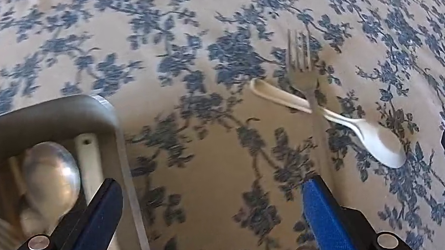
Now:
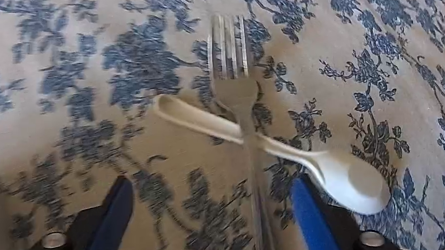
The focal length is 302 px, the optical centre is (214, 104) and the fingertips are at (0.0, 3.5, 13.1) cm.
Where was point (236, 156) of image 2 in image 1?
[306, 121]
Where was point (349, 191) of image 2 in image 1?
[379, 145]
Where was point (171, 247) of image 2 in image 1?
[264, 178]
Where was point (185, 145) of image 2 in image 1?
[272, 112]
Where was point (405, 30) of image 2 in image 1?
[415, 49]
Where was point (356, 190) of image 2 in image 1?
[384, 145]
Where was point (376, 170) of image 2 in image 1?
[396, 137]
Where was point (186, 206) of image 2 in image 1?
[274, 151]
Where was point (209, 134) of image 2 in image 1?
[288, 106]
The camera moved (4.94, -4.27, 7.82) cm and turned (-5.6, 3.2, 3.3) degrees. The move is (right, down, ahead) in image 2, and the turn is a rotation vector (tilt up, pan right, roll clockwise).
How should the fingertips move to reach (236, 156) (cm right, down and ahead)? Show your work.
Same point in image 1: (306, 121)
Lens distortion: small
Without the rotation = (306, 121) rotated by (5.6, -3.2, -3.3) degrees = (288, 87)
Parallax in y = 87 − 156 = -69 px
Pixels from centre = 87 − 104 = -17 px
Depth = (focal length × move down − pixels from centre × move ahead) / parallax = (302 × (-4.27) − (-17) × 7.82) / (-69) = (-1289.54 − (-132.94)) / (-69) = -1156.6 / (-69) = 16.8 cm
Right of the camera = (x − centre x) × depth / focal length = (236 − 214) × 16.8 / 302 = 1.2 cm
Down from the camera = (y − centre y) × depth / focal length = (156 − 104) × 16.8 / 302 = 2.9 cm
Offset = (right, down, depth) − fingertips = (1.2, 2.9, 16.8) − (0.0, 3.5, 13.1) = (1.2, -0.6, 3.7) cm
Between the fingers? no
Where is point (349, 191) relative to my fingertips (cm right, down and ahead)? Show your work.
Same point in image 1: (379, 145)
Lens distortion: large, but it mostly cancels out here
Without the rotation = (379, 145) rotated by (5.6, -3.2, -3.3) degrees = (358, 106)
Parallax in y = 106 − 191 = -85 px
Pixels from centre = 106 − 104 = 2 px
Depth = (focal length × move down − pixels from centre × move ahead) / parallax = (302 × (-4.27) − 2 × 7.82) / (-85) = (-1289.54 − 15.64) / (-85) = -1305.18 / (-85) = 15.4 cm
Right of the camera ≈ 7.7 cm
Down from the camera ≈ 4.9 cm
Offset = (right, down, depth) − fingertips = (7.7, 4.9, 15.4) − (0.0, 3.5, 13.1) = (7.7, 1.4, 2.3) cm
Between the fingers? no
